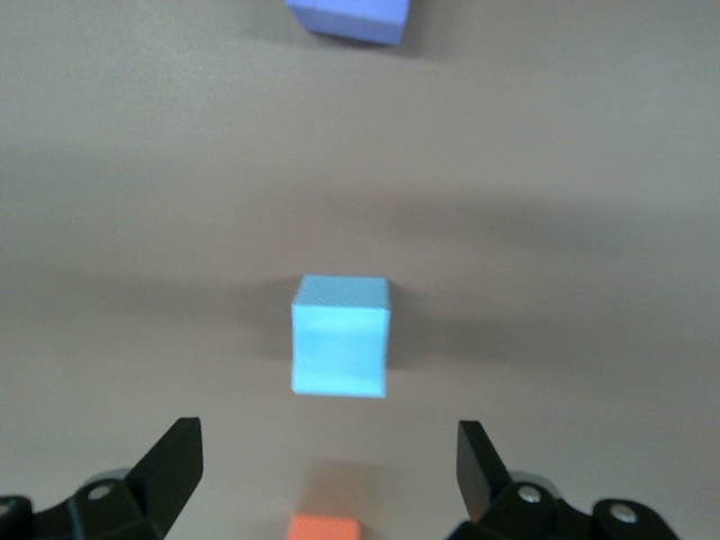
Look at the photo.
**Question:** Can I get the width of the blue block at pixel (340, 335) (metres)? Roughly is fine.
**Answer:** 0.06 metres.

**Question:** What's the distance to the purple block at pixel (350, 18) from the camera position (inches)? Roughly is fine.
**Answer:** 9 inches.

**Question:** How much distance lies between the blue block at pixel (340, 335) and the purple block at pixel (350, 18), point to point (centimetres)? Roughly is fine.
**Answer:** 18 centimetres.

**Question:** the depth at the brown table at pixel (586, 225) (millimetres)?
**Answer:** 308 millimetres.

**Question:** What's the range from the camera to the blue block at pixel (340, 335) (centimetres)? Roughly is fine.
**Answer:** 27 centimetres.

